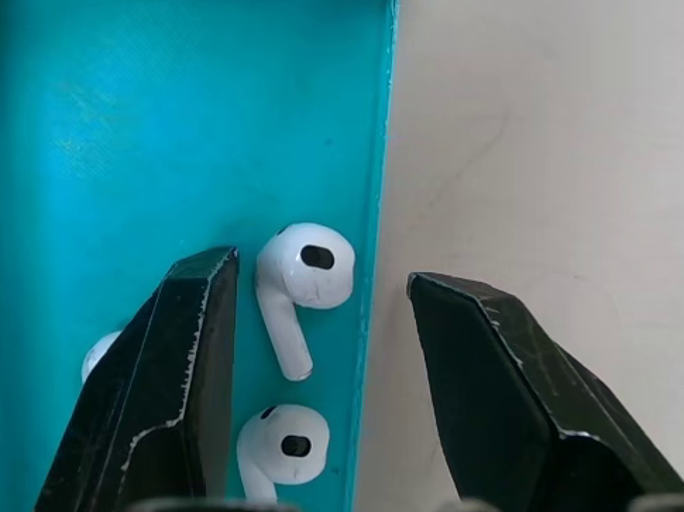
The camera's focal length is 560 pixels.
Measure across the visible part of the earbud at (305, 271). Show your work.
True span ≈ 2.5 cm
Opposite edges: (270, 340), (329, 227)
Span in pixels = √((329 - 270)² + (340 - 227)²) = 127 px
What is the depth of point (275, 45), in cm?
9.7
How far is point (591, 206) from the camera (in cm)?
11.2
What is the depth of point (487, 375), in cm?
7.4
